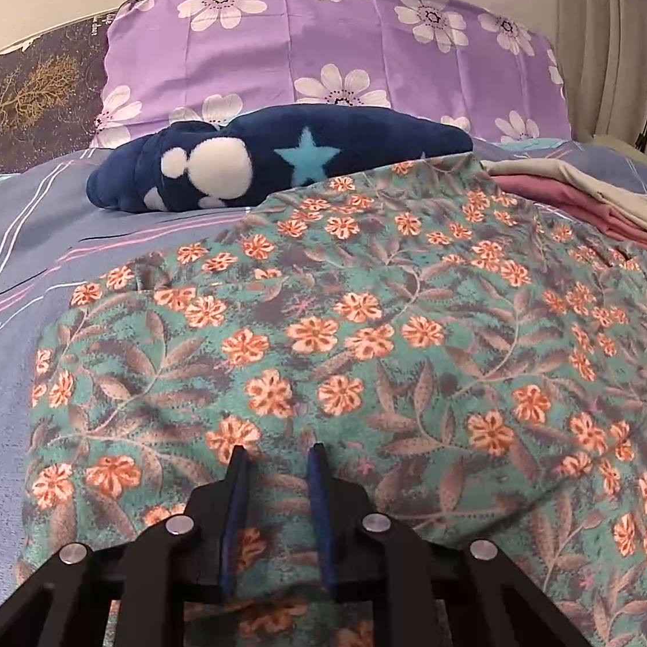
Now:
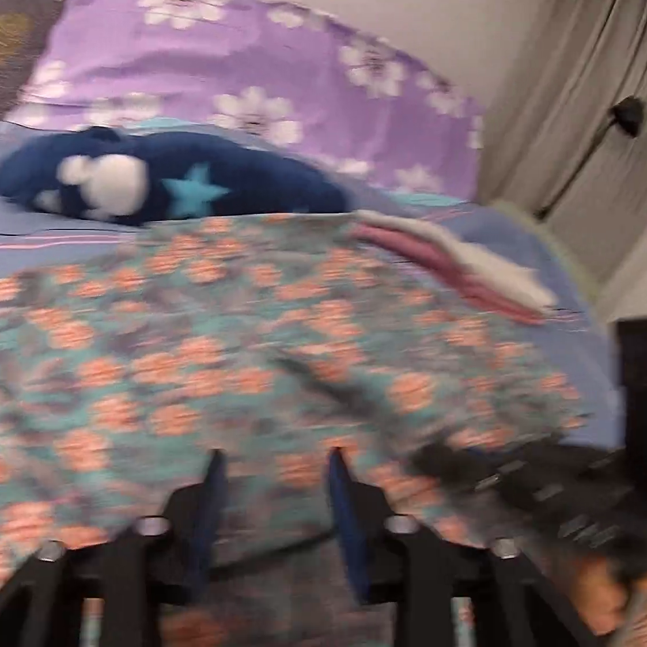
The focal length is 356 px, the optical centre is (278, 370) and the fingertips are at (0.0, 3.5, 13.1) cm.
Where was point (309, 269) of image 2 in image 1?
[449, 214]
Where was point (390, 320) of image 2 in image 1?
[547, 257]
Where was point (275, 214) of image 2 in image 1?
[399, 164]
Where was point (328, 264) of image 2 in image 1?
[467, 206]
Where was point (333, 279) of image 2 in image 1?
[476, 221]
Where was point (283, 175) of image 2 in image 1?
[391, 125]
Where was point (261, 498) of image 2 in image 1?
[450, 470]
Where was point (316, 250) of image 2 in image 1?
[451, 194]
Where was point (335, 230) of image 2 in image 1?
[465, 170]
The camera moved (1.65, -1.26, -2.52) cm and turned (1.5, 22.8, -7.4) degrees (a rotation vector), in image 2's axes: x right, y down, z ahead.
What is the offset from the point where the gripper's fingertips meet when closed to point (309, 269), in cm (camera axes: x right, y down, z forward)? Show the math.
Match in image 1: (449, 214)
Lens distortion: too large to triangulate
Depth ≈ 26.0 cm
Right of the camera = (x − centre x) × depth / focal length = (309 − 278) × 26.0 / 356 = 2.3 cm
Down from the camera = (y − centre y) × depth / focal length = (269 − 370) × 26.0 / 356 = -7.4 cm
Offset = (right, down, depth) − fingertips = (2.3, -7.4, 26.0) − (0.0, 3.5, 13.1) = (2.3, -10.9, 12.9) cm
Between the fingers? no
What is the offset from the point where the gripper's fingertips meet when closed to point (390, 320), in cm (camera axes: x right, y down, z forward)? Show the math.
Match in image 1: (547, 257)
Lens distortion: too large to triangulate
Depth ≈ 26.3 cm
Right of the camera ≈ 8.6 cm
Down from the camera ≈ -3.9 cm
Offset = (right, down, depth) − fingertips = (8.6, -3.9, 26.3) − (0.0, 3.5, 13.1) = (8.6, -7.4, 13.2) cm
Between the fingers? no
